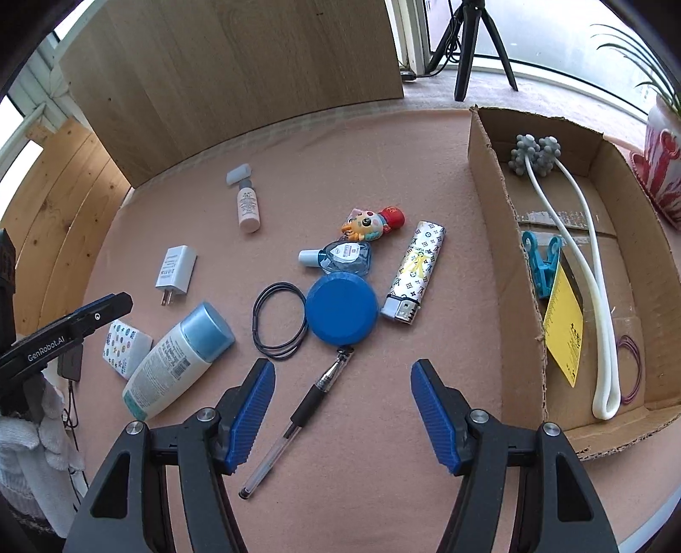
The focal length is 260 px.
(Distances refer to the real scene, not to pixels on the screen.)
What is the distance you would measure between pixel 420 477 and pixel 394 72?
1.424 ft

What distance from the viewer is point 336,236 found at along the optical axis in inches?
8.52

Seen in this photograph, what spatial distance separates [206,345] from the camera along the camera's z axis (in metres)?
0.183

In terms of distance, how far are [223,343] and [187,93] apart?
38.3 centimetres

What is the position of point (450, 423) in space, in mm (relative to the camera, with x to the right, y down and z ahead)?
(34, 40, 69)

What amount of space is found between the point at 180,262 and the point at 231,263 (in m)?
0.058

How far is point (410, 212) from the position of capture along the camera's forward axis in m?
0.208

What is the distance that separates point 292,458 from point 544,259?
24.2 centimetres

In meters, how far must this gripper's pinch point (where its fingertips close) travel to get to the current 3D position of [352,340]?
0.042

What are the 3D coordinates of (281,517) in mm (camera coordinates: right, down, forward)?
(-46, 167, 140)

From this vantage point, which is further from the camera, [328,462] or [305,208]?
[305,208]

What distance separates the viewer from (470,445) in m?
0.061

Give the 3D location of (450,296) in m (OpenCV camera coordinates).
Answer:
(0.077, 0.001, 0.176)

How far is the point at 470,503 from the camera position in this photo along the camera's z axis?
4.0 centimetres

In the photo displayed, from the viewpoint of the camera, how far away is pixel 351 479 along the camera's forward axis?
0.144 metres

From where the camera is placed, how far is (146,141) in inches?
12.41

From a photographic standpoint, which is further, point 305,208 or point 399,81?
point 399,81

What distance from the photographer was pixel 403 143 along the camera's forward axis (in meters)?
0.242

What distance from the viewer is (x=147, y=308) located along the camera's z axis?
248mm

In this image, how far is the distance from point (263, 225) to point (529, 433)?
0.255m

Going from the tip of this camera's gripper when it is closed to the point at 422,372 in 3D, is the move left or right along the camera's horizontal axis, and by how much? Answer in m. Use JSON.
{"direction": "right", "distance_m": 0.031}

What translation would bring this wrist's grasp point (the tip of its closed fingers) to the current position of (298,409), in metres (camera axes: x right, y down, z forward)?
(-0.030, 0.041, 0.034)

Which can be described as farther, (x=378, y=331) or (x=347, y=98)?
(x=347, y=98)

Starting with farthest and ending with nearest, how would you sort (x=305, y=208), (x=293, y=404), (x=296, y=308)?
(x=305, y=208)
(x=296, y=308)
(x=293, y=404)

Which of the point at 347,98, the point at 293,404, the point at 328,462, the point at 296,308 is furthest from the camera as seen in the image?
the point at 347,98

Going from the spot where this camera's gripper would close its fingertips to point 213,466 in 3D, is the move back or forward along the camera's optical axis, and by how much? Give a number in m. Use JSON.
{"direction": "back", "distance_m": 0.075}

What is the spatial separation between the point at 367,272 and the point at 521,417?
142 millimetres
